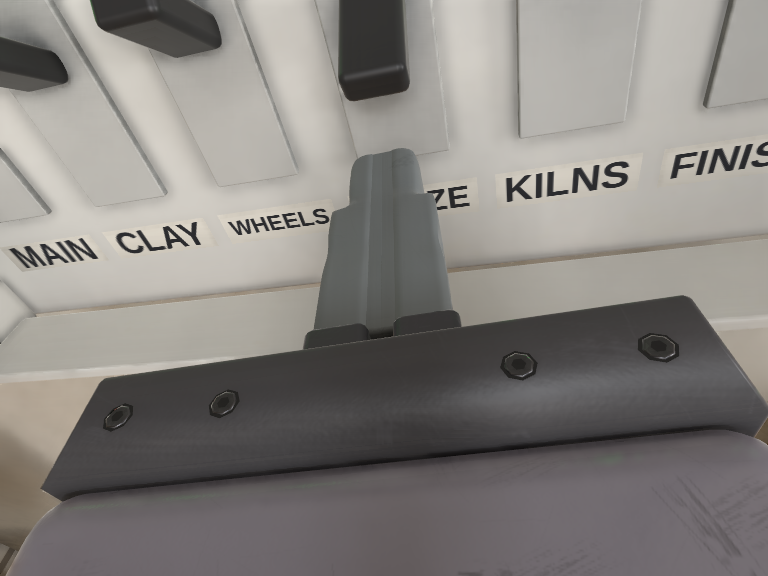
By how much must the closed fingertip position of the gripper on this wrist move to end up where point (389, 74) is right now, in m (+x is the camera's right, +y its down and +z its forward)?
(-0.001, -0.033, -0.012)

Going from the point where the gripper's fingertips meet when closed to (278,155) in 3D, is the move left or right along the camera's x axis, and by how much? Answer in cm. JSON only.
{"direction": "left", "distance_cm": 4.9}

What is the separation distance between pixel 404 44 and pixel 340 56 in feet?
0.067

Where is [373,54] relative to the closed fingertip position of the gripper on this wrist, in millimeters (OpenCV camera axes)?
(-6, -39, -11)

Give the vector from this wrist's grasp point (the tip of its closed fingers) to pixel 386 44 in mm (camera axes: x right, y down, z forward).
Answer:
(-2, -42, -11)

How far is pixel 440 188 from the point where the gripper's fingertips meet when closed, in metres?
0.062

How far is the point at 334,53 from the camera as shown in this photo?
0.167m

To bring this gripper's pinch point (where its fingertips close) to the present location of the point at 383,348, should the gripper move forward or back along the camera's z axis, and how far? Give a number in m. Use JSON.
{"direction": "back", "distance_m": 0.081}

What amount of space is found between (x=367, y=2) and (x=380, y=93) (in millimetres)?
31

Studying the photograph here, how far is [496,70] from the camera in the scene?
171mm

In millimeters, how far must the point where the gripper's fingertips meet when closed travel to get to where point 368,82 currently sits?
34

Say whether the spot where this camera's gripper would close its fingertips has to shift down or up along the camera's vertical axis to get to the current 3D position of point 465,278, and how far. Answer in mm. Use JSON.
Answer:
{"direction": "down", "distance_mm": 28}

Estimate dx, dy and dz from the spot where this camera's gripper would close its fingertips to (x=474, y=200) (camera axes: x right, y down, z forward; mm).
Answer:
(39, -8, 58)

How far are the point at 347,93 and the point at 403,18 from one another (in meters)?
0.030

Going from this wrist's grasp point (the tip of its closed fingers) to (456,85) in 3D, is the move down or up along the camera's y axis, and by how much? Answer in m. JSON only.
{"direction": "up", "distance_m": 0.046}

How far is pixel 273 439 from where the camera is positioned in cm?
6.1

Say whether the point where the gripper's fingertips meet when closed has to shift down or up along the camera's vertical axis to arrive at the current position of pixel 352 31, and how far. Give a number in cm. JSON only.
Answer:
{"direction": "up", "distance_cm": 4.9}

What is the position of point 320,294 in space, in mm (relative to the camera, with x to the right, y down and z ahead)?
(-14, 1, 97)

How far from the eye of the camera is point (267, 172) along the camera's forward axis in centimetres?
20.3

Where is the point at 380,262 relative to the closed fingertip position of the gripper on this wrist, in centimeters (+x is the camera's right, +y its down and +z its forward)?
(-0.3, 2.7, -4.9)
